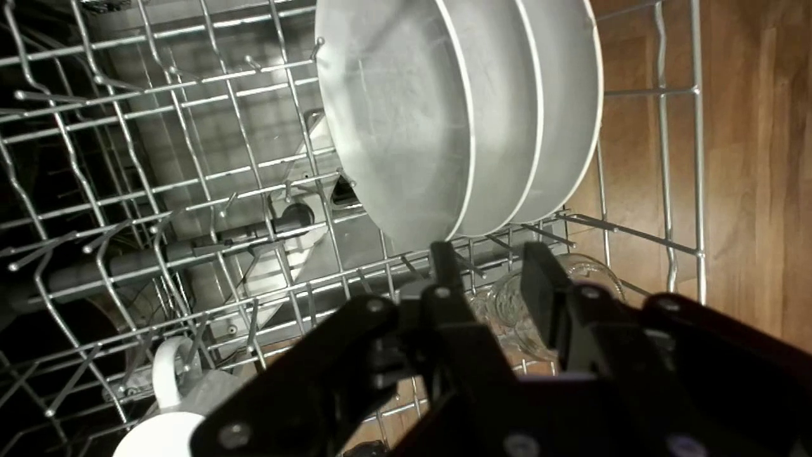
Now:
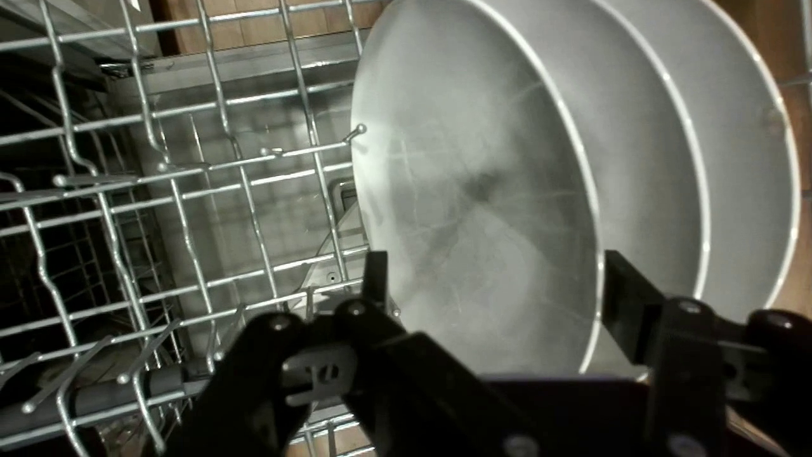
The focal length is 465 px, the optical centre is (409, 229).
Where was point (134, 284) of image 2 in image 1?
[146, 178]
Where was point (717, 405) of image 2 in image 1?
on the gripper
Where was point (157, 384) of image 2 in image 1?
[172, 253]
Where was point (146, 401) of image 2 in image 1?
[165, 264]
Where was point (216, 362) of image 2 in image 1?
[217, 235]
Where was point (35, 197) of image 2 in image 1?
[63, 105]
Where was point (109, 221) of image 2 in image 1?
[123, 125]
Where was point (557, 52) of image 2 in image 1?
out of view
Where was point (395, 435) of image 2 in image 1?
on the gripper
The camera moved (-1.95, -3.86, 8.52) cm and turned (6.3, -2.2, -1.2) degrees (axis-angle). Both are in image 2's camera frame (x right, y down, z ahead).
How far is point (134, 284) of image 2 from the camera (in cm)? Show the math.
In image 1: (146, 178)
Lens distortion: small
Corrected for the turn = (146, 178) rotated by (-6.3, 2.2, 1.2) degrees = (171, 225)
Shift in y = 225 - 284 = -59 px
Pixels from centre = 225 - 229 = -4 px
Depth = (focal length × move down - pixels from centre × move ahead) / shift = (465 × (-3.86) - (-4) × 8.52) / (-59) = (-1794.9 - (-34.08)) / (-59) = -1760.82 / (-59) = 29.8 cm
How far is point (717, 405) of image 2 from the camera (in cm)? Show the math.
In image 1: it moves with the camera, so can't triangulate
Depth by eye ≈ 8.0 cm
